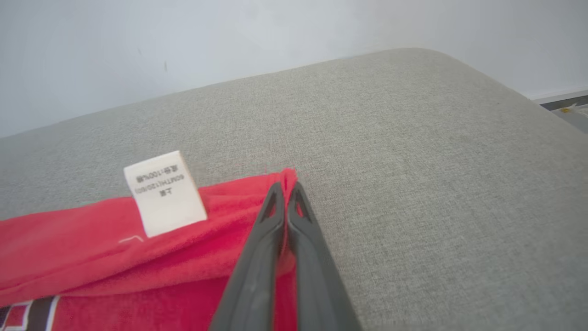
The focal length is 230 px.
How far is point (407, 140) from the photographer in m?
0.182

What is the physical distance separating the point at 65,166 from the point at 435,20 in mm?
649

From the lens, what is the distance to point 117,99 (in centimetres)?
46.1

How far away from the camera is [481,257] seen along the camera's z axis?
0.118 meters

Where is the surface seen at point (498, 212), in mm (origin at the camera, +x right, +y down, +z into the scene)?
(123, 19, 133)

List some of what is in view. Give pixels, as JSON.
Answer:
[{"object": "white care label", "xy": [162, 193]}]

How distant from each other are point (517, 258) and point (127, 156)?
0.303m

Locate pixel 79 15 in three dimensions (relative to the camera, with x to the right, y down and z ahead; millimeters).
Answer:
(-372, -284, 358)

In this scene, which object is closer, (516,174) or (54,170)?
(516,174)

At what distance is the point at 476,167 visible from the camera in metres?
0.157

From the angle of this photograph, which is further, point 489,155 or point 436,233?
point 489,155

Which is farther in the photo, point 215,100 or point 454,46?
point 454,46

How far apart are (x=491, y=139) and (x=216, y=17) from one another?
1.493 feet

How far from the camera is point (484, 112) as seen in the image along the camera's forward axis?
0.662 feet

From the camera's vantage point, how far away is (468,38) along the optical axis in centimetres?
47.9

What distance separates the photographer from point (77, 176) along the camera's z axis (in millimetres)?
200

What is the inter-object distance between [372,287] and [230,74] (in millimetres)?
479

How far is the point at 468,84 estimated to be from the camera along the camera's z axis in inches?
9.57
